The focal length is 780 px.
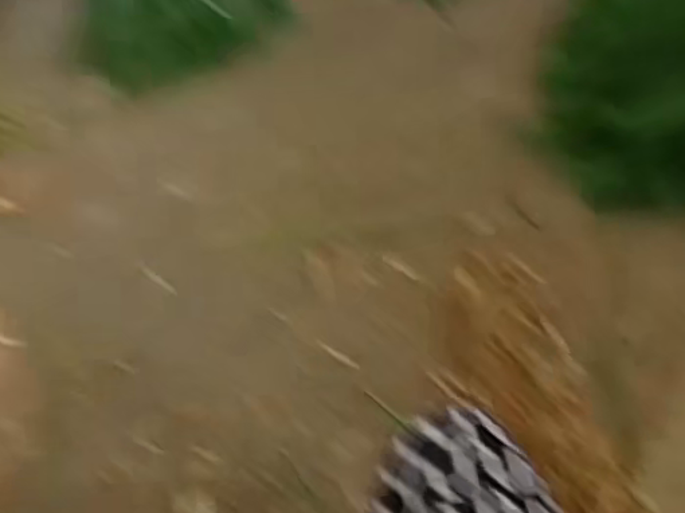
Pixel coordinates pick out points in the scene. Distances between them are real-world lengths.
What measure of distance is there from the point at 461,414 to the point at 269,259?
1.913 ft

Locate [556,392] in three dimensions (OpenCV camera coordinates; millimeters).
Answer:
(241, 157, 895)

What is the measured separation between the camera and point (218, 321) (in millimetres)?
1009

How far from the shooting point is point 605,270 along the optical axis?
1.023 meters

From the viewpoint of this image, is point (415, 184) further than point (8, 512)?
Yes

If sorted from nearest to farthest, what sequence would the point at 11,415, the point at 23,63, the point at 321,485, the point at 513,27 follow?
1. the point at 321,485
2. the point at 11,415
3. the point at 513,27
4. the point at 23,63

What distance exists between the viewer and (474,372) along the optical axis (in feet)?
3.003

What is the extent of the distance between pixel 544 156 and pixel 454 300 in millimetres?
256

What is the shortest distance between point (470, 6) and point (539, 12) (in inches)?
4.13

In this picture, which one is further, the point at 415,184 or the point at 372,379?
the point at 415,184

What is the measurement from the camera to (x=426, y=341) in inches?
37.40

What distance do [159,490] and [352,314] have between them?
0.319m

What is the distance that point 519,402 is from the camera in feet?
2.921

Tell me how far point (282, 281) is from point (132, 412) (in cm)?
25.5

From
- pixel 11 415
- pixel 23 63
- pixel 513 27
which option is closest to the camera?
pixel 11 415

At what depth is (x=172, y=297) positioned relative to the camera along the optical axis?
101.8 cm

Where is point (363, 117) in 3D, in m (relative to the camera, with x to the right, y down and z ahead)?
(0.026, -0.198, 1.144)

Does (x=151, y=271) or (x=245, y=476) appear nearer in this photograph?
(x=245, y=476)

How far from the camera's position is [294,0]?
129.9cm

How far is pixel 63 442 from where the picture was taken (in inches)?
37.06

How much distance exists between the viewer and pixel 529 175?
3.502ft

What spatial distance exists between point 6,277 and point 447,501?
797 millimetres

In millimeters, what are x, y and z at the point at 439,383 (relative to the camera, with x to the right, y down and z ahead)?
(112, 152, 922)
